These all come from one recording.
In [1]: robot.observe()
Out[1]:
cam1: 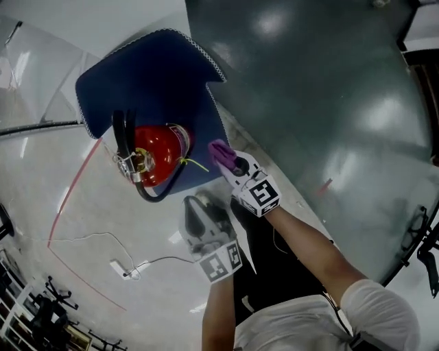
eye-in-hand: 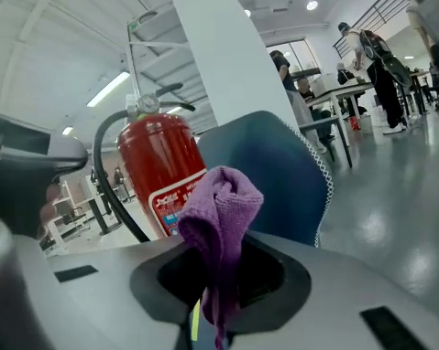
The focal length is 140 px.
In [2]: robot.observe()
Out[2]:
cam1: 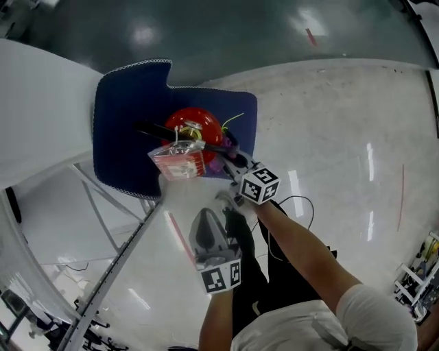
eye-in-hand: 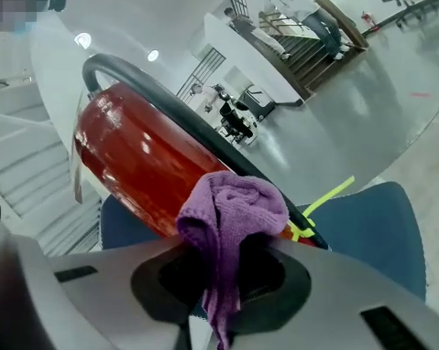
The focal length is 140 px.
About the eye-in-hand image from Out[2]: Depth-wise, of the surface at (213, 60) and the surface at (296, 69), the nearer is the surface at (296, 69).
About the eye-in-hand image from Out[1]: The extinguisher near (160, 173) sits 17.1 centimetres from the camera.
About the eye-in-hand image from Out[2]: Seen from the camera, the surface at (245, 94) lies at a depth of 359.7 centimetres.
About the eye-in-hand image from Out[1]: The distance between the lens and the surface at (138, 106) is 18.2 centimetres.
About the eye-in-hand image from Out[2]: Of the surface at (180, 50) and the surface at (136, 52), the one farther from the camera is the surface at (180, 50).
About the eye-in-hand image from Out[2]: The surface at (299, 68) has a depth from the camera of 177.3 centimetres.
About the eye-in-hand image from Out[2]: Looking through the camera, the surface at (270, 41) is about 181.8 centimetres away.
